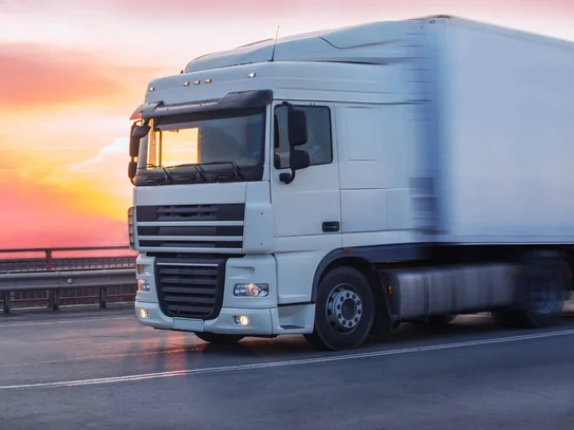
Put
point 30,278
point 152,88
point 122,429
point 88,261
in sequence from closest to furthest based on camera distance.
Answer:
point 122,429
point 152,88
point 30,278
point 88,261

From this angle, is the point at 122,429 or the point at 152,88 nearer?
the point at 122,429

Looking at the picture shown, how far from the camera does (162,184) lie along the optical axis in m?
12.7

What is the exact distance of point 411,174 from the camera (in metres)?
13.1

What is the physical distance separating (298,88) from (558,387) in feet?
14.7

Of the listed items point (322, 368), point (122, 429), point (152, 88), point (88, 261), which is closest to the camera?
point (122, 429)

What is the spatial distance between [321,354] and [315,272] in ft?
3.08

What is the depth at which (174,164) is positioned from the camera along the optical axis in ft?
41.3

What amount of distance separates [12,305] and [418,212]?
10153 millimetres

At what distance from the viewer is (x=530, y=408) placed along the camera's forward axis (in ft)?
28.6

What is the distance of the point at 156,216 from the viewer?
41.7 ft

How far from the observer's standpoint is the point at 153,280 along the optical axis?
42.1 feet

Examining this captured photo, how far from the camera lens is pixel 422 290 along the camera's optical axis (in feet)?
43.8

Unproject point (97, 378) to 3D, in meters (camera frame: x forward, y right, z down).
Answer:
(10.30, -1.81, 1.57)

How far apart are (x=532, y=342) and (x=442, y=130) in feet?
9.30

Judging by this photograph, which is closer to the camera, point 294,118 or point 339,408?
point 339,408

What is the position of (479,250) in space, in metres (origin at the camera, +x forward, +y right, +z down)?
(14.52, 2.58, 0.48)

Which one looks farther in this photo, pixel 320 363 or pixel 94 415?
pixel 320 363

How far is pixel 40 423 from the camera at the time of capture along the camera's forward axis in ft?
26.5

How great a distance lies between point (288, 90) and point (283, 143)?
63 cm

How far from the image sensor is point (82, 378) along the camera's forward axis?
10.3 meters

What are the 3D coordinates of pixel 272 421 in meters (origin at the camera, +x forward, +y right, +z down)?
(8.21, -0.11, 1.57)

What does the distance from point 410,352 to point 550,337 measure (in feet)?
8.16
